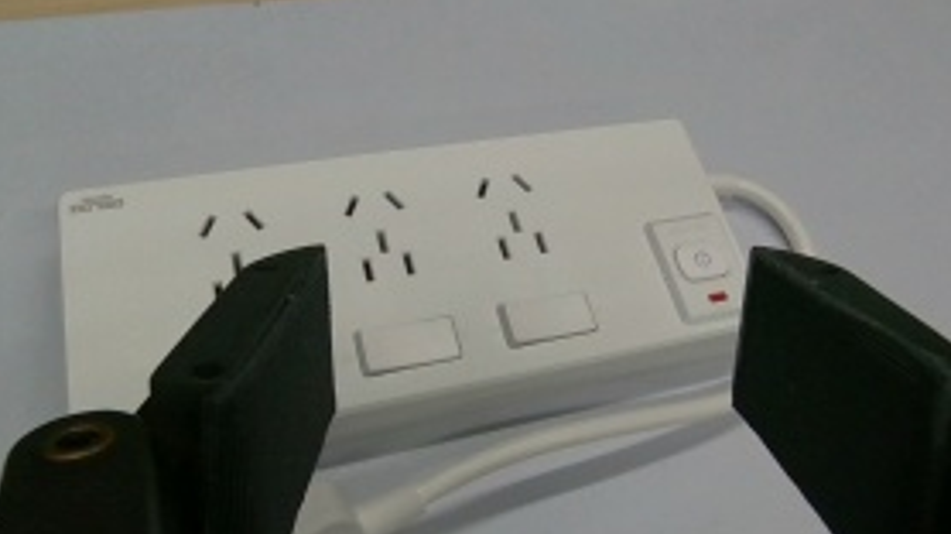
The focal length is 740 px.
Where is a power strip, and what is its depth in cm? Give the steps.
Position in the image: (538, 258)
Edges: (385, 156), (420, 441)
Span in the image = √((420 - 385)² + (441 - 156)²) = 287 px
Real span ≈ 9.2 cm
Distance from the camera = focal length · real span / span in the image = 740 · 9.2 / 287 = 23.7 cm
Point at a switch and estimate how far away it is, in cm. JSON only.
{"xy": [412, 344], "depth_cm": 21.5}
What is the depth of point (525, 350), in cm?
22.1
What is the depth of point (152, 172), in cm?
25.3
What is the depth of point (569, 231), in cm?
24.2
